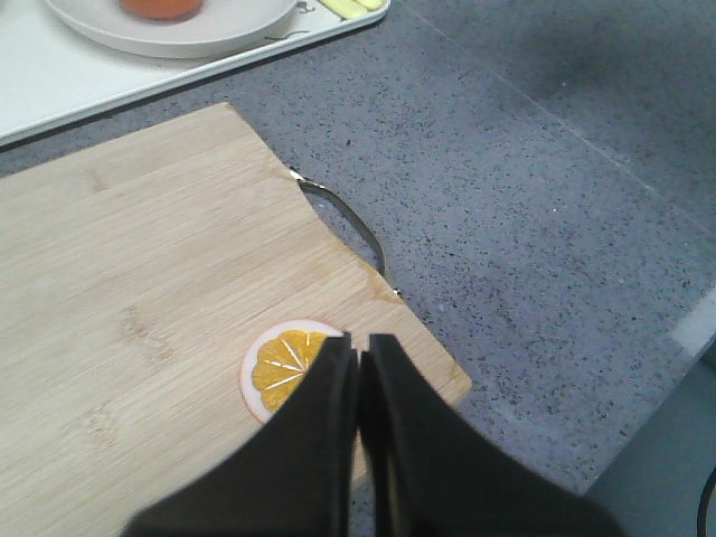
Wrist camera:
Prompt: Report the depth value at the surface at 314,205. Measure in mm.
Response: Approx. 339 mm

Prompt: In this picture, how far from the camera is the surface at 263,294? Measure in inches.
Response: Approx. 11.1 in

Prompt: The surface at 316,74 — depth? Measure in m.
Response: Approx. 0.421 m

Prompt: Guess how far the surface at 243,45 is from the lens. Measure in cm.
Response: Approx. 40.1 cm

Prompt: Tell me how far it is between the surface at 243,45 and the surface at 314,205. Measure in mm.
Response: Approx. 147 mm

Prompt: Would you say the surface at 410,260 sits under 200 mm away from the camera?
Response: No

